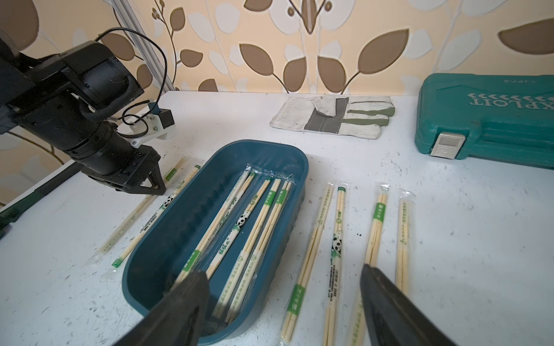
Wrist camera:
Ranking the point at [252, 116] and the storage box at pixel [292, 157] by depth, the farther comes out as the point at [252, 116].
In this photo, of the point at [152, 11] and the point at [83, 327], the more distant one is the point at [152, 11].
The distance from the camera to the point at [166, 26] comes out to 60 centimetres.
When the point at [373, 285] and the point at [230, 89] are compared by camera distance, the farther is the point at [230, 89].
In camera coordinates, the point at [288, 23] has a depth of 47 centimetres.
